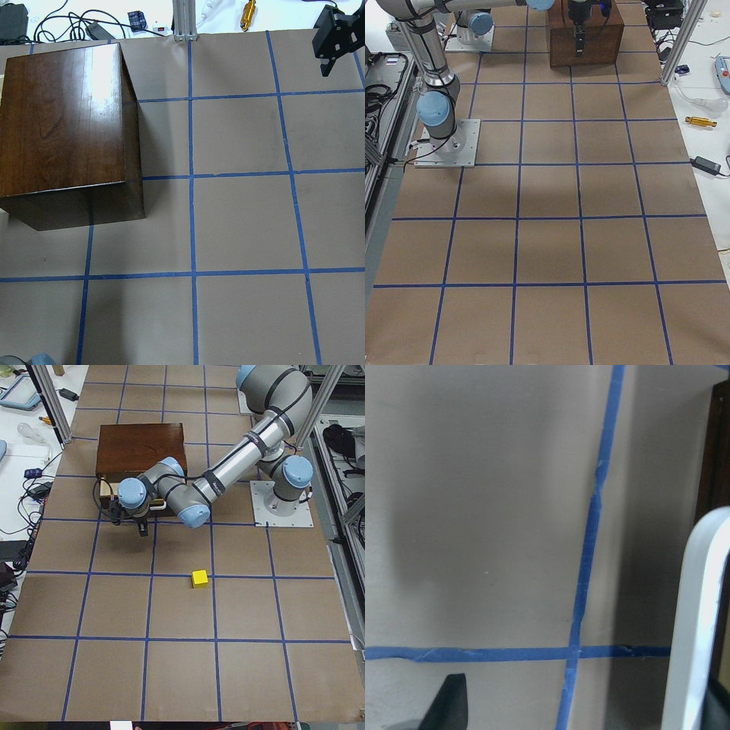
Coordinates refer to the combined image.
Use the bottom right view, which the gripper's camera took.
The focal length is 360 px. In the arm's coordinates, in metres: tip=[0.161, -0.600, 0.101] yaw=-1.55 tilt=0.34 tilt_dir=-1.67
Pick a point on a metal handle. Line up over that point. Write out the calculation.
Metal handle: pixel (694, 620)
Spot straight below the gripper: (513, 608)
Offset right in the image ≈ 0.047 m
Offset up in the image ≈ 0.028 m (measured parallel to the ground, though from here the point appears below the landing spot)
Image right, in the arm's axes = (cos(yaw), sin(yaw)) = (cos(-1.55), sin(-1.55)) = (0.021, -1.000)
Image up, in the arm's axes = (-sin(yaw), cos(yaw)) = (1.000, 0.021)
Move = offset right · image right + offset up · image up = 0.047 · (0.021, -1.000) + 0.028 · (1.000, 0.021) = (0.029, -0.046) m
Target = tip + move = (0.161, -0.600) + (0.029, -0.046) = (0.190, -0.646) m
Distance to move = √(0.029² + (-0.046)²) = 0.054 m
Lined up already (within 0.02 m)? 0.054 ≥ 0.02, so no
